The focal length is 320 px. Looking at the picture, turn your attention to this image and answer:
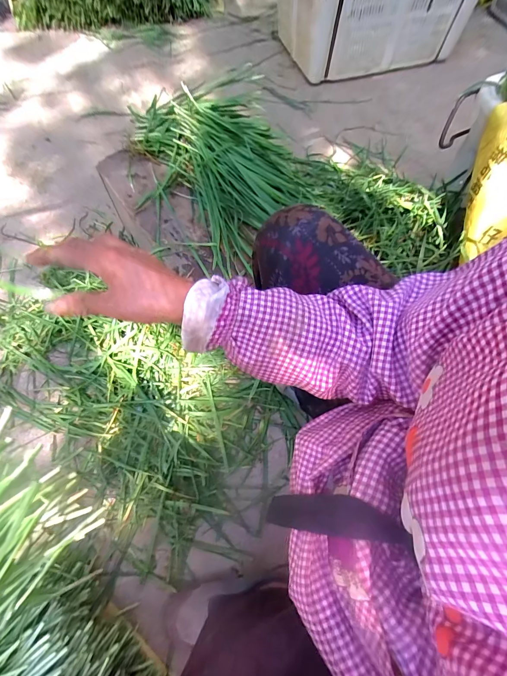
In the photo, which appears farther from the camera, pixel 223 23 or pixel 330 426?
pixel 223 23

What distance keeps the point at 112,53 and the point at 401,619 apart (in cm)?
158.4

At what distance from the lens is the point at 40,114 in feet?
3.304

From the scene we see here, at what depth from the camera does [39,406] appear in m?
0.693

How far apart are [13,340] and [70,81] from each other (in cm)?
95.7

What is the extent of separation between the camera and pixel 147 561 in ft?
1.891

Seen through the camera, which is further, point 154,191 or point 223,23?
point 223,23

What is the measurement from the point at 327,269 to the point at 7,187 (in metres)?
1.028

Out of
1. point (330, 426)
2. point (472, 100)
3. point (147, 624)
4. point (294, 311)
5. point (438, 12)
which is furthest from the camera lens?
point (438, 12)

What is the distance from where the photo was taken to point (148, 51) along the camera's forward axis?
1073mm

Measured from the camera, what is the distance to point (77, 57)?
1.136m

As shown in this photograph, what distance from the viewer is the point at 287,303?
303 millimetres

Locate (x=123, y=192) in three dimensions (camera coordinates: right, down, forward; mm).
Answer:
(-262, -293, 646)

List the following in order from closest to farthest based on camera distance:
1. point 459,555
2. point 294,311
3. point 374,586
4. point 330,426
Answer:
1. point 459,555
2. point 374,586
3. point 294,311
4. point 330,426

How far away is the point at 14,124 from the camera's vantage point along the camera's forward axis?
39.40 inches

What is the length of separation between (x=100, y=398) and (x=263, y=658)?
0.550 metres

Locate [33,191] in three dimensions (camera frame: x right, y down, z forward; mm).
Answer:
(-623, -417, 912)

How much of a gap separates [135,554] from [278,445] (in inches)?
12.78

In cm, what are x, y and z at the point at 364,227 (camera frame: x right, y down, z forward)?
(27.7, -27.5, 80.2)

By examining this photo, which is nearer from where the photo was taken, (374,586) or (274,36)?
(374,586)

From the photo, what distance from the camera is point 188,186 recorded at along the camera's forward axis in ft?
2.099

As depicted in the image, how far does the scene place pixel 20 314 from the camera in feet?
2.453

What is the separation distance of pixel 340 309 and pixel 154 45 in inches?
52.73
